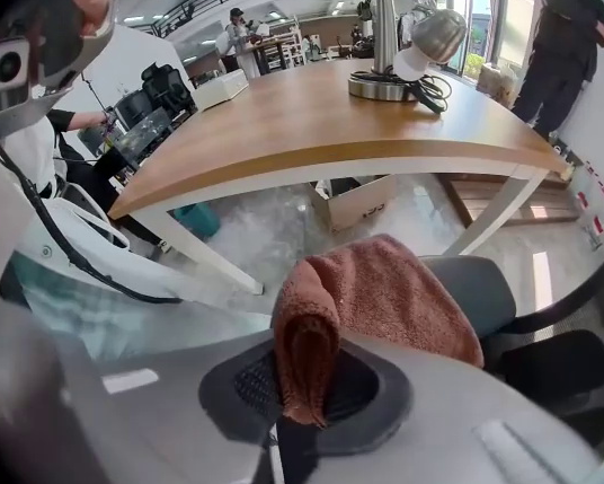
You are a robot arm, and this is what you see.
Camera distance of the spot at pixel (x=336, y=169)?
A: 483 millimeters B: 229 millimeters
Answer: B
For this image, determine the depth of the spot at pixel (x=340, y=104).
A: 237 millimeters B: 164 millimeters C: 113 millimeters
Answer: A
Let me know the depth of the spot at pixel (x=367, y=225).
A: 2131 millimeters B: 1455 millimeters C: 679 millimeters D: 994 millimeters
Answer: D
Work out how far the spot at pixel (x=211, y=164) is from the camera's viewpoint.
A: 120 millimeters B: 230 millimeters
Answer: B
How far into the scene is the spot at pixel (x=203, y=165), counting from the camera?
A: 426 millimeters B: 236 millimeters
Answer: B
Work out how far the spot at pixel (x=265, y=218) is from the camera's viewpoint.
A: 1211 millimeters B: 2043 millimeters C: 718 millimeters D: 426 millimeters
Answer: A
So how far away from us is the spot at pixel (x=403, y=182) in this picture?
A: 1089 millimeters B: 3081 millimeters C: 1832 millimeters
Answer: A
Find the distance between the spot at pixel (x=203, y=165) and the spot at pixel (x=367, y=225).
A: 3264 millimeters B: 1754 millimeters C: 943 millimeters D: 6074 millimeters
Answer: C
